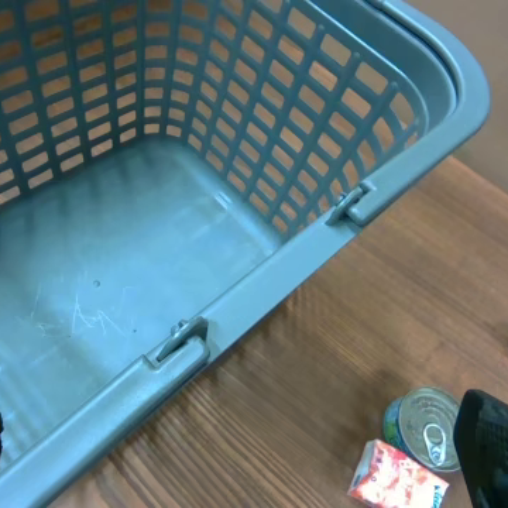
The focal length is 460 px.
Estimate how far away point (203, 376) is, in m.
0.434
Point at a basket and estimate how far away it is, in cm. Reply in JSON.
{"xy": [81, 171], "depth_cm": 47.6}
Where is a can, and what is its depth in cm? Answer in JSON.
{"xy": [419, 415], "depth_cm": 42.4}
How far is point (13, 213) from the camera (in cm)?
44.2
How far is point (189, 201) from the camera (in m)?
0.495
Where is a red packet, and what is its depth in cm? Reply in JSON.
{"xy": [394, 484], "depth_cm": 38.9}
